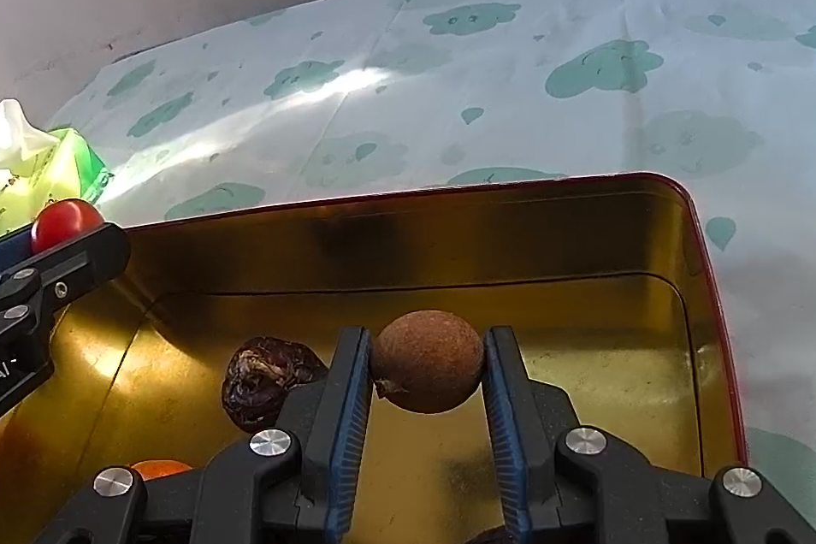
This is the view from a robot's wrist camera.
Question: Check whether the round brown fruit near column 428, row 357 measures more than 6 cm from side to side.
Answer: no

